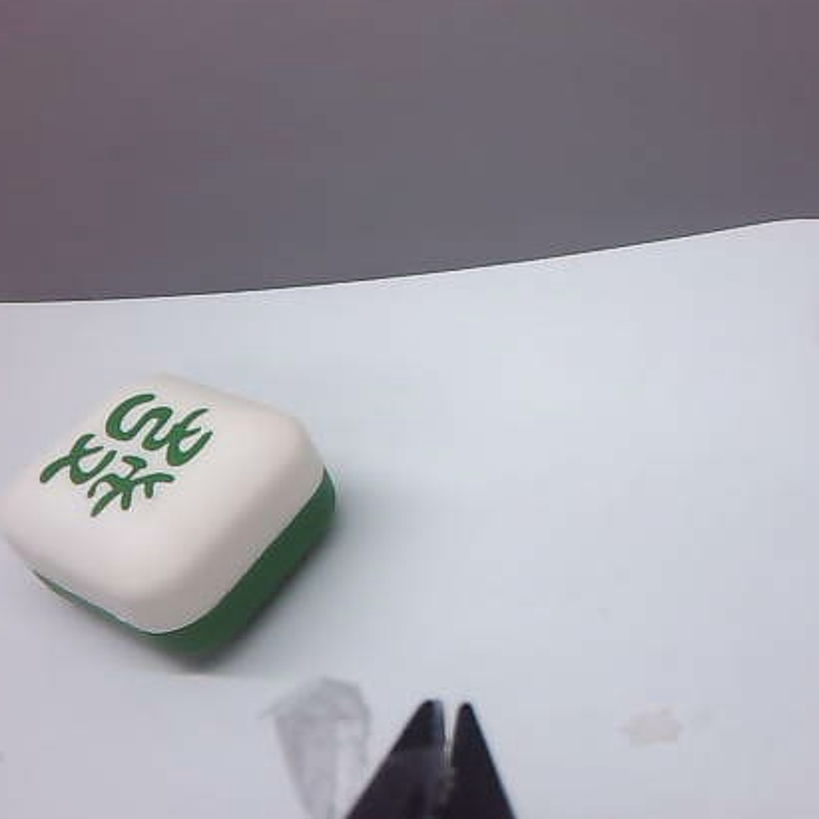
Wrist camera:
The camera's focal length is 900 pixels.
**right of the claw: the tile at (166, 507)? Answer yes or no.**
no

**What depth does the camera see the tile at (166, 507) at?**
approx. 305 millimetres

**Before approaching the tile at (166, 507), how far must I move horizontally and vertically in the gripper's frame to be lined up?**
left 116 millimetres; down 118 millimetres

